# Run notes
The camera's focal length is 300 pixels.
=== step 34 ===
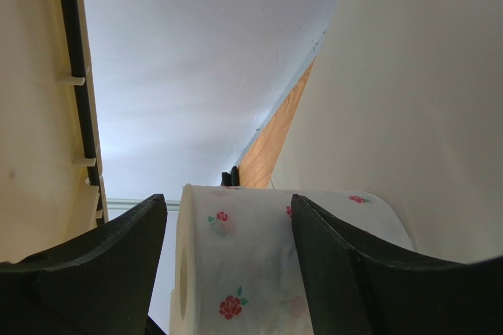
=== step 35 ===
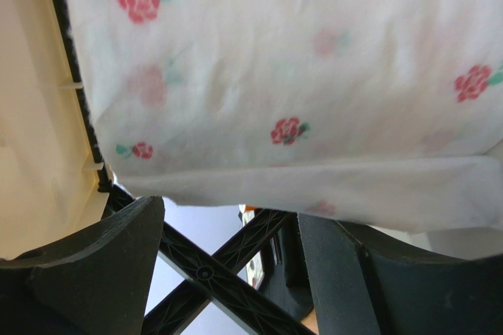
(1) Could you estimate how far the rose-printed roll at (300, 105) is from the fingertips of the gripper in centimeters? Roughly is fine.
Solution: 8 centimeters.
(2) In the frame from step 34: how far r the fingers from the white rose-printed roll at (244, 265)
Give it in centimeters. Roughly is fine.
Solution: 3 centimeters.
